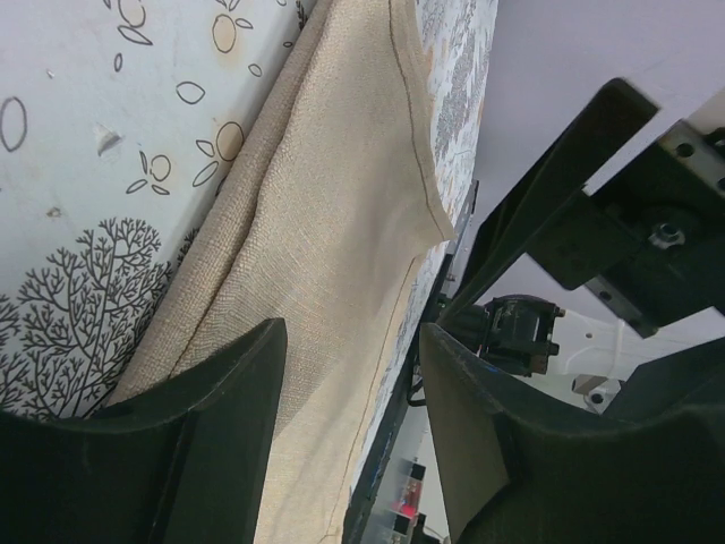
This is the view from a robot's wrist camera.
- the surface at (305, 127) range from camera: 13.0 cm
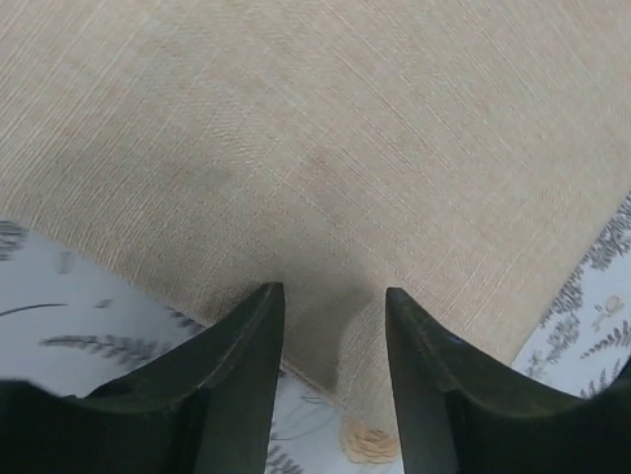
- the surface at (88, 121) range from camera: 12.0 cm
